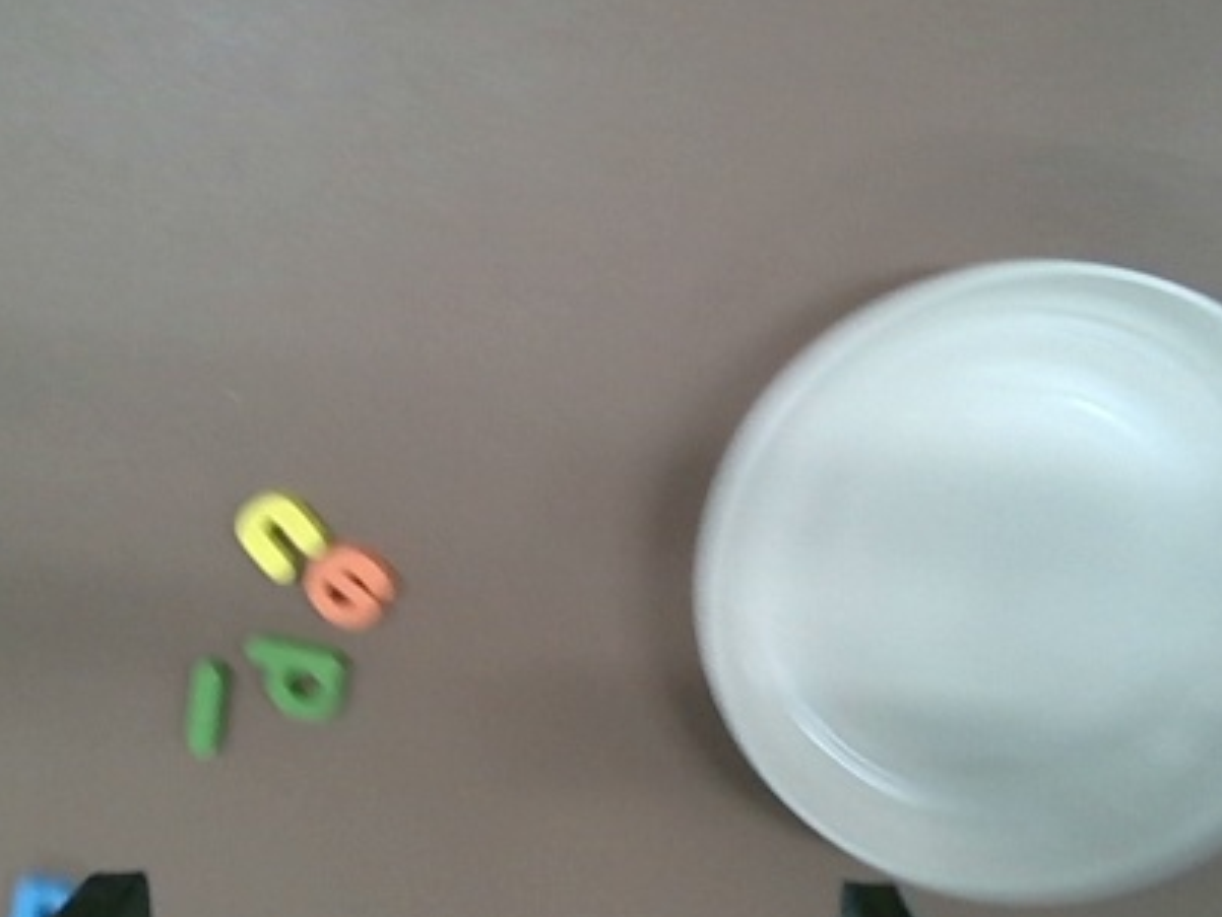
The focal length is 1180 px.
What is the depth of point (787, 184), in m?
0.362
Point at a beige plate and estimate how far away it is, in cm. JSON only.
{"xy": [1040, 571], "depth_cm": 37.4}
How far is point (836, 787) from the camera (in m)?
0.382
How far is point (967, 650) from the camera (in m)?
0.380
